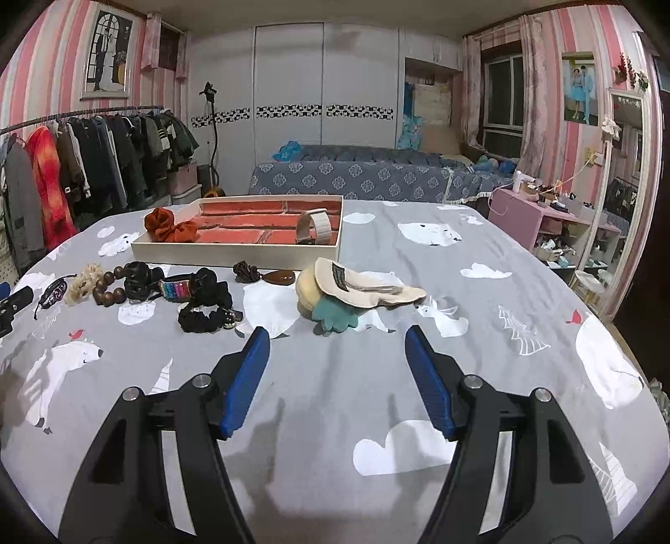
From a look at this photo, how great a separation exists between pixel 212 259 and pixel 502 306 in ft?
1.188

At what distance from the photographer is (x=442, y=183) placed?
1.535 metres

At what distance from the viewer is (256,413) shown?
0.485ft

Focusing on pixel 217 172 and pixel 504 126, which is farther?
pixel 217 172

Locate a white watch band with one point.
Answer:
[318,225]

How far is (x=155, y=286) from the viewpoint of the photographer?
0.258 m

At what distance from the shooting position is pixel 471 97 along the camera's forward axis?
240.7 centimetres

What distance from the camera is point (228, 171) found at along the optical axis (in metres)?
3.248

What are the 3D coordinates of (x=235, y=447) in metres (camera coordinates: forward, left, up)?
(0.122, 0.061, -0.112)

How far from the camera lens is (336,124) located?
10.064ft

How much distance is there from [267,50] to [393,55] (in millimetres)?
1683

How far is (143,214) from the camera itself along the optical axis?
0.549m

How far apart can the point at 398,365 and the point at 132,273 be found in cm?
29.7

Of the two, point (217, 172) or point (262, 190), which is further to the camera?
point (217, 172)

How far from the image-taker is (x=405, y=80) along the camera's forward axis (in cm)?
276.3

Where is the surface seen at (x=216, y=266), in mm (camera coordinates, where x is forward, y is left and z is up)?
(324, 158, -1)

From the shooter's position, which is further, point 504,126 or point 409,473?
point 504,126

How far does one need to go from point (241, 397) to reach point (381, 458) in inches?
4.02
